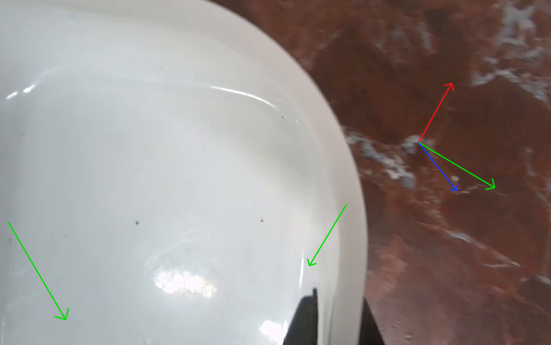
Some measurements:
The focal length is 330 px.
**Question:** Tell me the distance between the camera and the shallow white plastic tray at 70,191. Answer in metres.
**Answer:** It's roughly 0.143 m from the lens.

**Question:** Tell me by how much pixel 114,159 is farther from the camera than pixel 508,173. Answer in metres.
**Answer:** Just about 0.023 m.

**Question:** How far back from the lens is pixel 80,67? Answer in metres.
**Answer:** The camera is 0.133 m from pixel 80,67.

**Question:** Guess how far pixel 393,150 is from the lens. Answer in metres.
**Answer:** 0.124 m.

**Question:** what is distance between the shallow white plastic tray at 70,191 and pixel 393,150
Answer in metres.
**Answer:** Just about 0.125 m.

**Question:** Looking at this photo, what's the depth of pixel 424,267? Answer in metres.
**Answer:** Close to 0.130 m.

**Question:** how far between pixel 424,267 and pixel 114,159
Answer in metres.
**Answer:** Straight line: 0.128 m.

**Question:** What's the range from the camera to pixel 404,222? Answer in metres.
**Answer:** Depth: 0.129 m.

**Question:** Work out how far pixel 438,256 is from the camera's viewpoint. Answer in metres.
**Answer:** 0.128 m or so.

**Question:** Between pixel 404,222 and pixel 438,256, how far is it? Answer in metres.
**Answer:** The distance is about 0.019 m.

